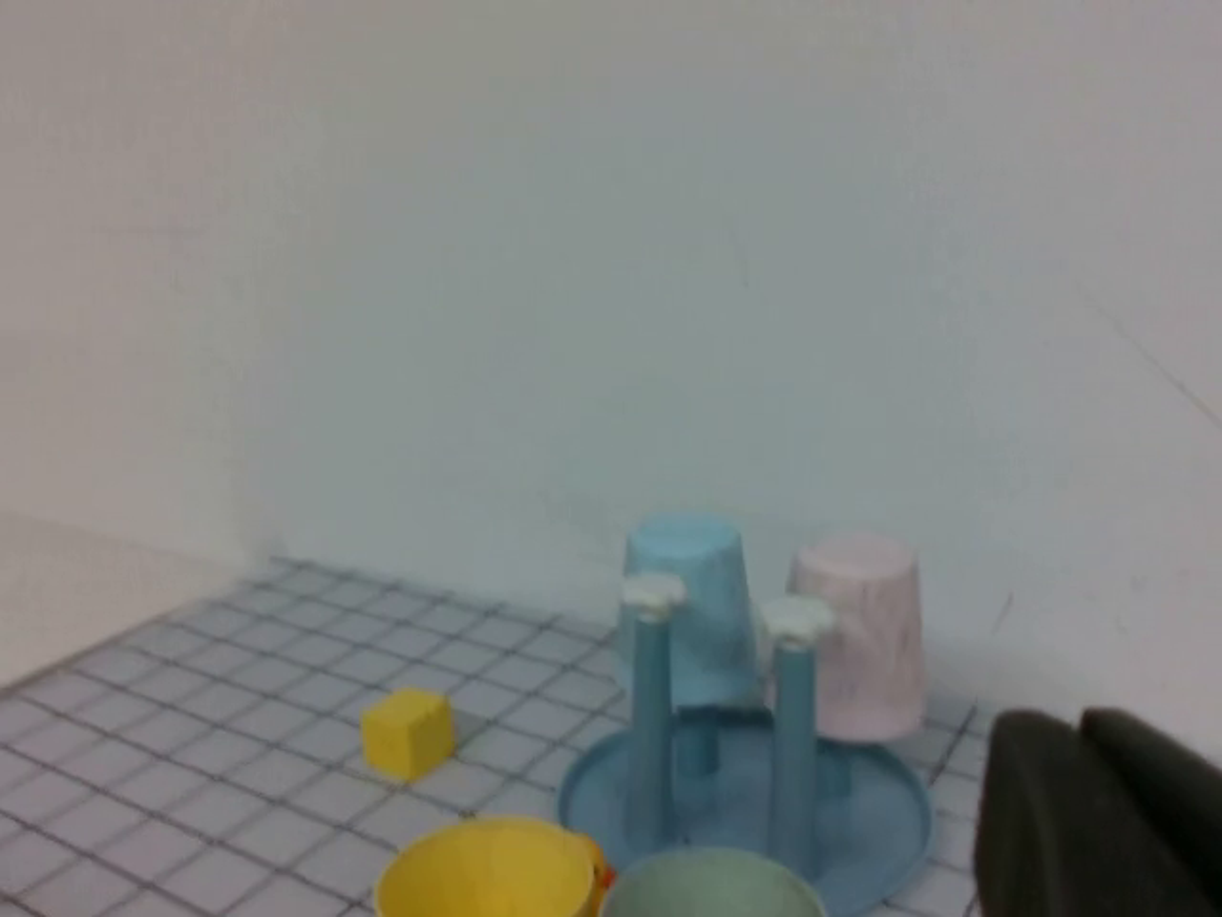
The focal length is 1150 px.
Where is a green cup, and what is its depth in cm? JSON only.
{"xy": [680, 883], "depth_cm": 39.2}
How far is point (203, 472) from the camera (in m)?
0.88
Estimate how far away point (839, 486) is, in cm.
62.0
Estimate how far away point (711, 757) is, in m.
0.55
